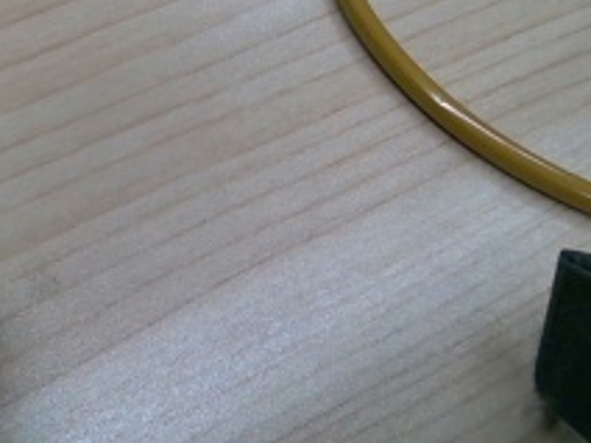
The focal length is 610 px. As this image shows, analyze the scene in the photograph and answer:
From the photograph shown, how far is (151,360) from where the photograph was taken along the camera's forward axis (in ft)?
0.436

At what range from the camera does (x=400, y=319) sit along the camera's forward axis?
0.148 m

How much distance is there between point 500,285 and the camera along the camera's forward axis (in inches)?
6.15

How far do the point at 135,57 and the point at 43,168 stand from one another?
0.045m

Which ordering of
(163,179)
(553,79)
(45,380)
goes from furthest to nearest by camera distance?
1. (553,79)
2. (163,179)
3. (45,380)

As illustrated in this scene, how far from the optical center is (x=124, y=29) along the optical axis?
17.7cm

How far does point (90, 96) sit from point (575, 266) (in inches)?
4.89

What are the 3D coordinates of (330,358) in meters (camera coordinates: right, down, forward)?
(0.007, 0.031, 0.140)

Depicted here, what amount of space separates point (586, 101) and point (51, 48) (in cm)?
15.3

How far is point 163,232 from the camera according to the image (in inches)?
5.83

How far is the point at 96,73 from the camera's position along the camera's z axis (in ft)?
0.550

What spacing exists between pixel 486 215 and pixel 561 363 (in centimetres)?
6.3

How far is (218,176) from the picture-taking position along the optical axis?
0.158 meters

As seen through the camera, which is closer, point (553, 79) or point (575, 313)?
point (575, 313)

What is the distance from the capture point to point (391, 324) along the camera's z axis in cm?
14.7

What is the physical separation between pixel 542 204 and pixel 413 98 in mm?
43

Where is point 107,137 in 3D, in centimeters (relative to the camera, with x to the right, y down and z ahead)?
(-5.1, -2.3, 15.8)

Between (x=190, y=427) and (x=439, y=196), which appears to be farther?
(x=439, y=196)

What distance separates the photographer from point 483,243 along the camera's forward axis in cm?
16.1

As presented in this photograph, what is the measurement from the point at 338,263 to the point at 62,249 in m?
0.068

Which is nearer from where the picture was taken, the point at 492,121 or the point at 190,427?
the point at 190,427

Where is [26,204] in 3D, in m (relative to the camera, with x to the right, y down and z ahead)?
(-0.068, -0.004, 0.145)

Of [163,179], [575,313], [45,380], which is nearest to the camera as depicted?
[575,313]
